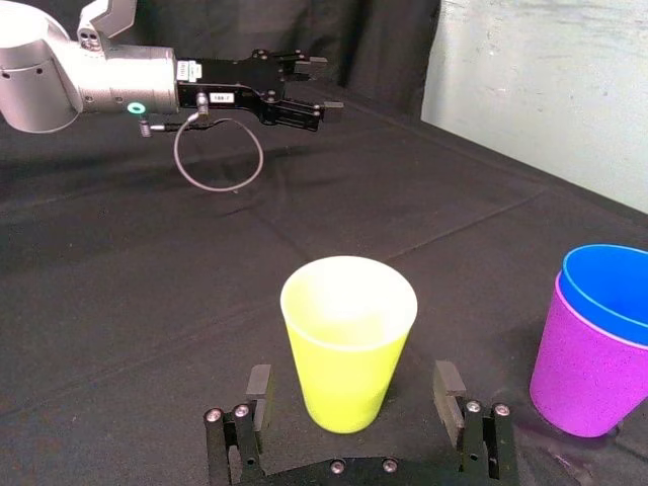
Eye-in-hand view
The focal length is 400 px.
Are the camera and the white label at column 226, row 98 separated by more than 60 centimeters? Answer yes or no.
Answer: no
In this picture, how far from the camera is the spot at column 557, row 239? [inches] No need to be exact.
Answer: 15 inches
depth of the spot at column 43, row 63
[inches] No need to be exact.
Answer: 12 inches
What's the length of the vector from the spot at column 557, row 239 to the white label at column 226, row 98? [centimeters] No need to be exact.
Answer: 34 centimeters
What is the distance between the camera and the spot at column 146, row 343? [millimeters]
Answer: 268 millimeters
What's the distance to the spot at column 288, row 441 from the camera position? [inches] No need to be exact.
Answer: 8 inches
